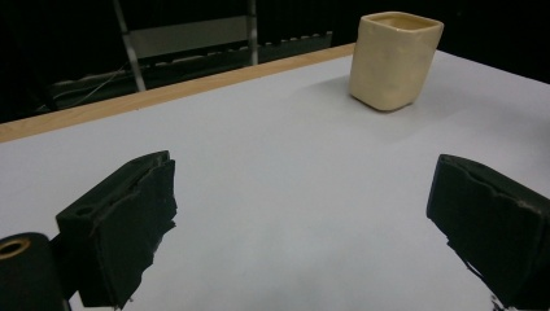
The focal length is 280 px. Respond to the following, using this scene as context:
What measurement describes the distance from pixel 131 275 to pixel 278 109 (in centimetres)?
34.2

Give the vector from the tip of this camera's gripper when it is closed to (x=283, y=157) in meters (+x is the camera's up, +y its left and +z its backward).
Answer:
(0.006, 0.000, -0.201)

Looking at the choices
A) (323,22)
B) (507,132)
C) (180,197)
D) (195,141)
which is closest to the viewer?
(180,197)

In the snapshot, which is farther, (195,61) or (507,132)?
(195,61)

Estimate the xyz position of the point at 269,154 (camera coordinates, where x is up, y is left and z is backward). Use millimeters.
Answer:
(1, 7, -318)

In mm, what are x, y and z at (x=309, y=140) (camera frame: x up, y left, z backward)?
(18, -41, -340)

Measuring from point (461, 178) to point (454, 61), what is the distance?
605mm

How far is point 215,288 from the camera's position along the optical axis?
0.651 feet

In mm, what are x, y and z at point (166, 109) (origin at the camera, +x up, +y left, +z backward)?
(65, 152, -394)

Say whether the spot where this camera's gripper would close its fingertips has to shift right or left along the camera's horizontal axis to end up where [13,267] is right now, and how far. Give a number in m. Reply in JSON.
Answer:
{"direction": "left", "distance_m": 0.055}

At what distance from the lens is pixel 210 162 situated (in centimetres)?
30.5

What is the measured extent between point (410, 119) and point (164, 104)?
345mm

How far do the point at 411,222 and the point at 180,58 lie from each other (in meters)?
2.212

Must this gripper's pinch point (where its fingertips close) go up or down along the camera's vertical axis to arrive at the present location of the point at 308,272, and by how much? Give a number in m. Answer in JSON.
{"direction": "down", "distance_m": 0.080}

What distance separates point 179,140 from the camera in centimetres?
33.5

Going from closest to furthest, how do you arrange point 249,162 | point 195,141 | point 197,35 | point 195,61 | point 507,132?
point 249,162
point 195,141
point 507,132
point 197,35
point 195,61

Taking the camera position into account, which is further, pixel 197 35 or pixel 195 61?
pixel 195 61

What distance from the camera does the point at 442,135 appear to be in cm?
35.3

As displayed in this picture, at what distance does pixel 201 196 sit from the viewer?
26.6cm

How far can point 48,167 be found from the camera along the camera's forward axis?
0.293m

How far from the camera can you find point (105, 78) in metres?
1.913

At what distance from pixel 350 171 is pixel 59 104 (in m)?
1.927

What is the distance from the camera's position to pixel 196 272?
0.207m

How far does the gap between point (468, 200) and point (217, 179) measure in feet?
0.787

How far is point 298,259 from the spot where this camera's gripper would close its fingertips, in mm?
127

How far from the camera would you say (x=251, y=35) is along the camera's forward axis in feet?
5.862

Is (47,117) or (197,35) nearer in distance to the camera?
(47,117)
